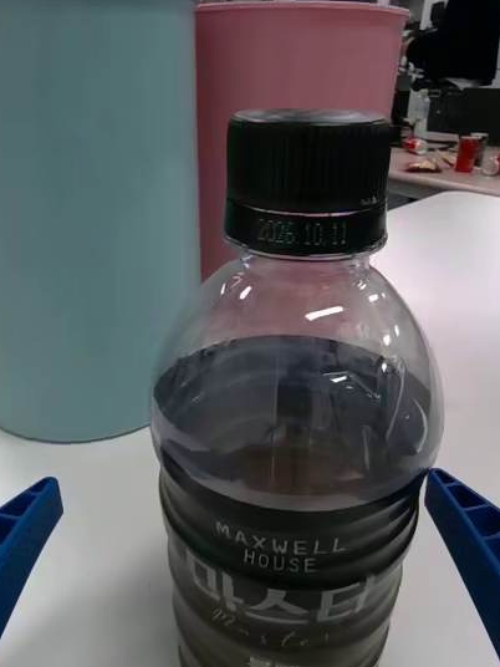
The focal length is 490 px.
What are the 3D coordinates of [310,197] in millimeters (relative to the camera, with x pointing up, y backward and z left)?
(23, -83, -10)

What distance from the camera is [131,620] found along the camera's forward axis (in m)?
0.188

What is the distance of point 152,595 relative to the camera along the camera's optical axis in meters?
0.198

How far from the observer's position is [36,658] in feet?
0.576

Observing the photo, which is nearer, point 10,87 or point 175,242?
point 10,87

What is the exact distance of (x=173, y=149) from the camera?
0.245 metres

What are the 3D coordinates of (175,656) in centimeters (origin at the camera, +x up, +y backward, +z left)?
(-12.0, -17.6, 2.7)

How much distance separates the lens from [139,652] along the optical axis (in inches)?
6.98

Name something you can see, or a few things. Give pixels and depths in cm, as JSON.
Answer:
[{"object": "bottle", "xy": [296, 447], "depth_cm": 9.0}]

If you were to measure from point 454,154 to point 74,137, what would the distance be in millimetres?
1900

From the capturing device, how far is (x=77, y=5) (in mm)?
187

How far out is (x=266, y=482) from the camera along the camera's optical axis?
0.091m

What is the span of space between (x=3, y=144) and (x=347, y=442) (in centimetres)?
19.0

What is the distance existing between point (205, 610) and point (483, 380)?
28.5 centimetres

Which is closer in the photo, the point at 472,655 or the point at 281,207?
the point at 281,207

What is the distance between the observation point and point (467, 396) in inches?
12.79

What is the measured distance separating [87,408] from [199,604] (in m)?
0.174

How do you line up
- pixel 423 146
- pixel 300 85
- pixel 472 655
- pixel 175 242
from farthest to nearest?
pixel 423 146, pixel 300 85, pixel 175 242, pixel 472 655
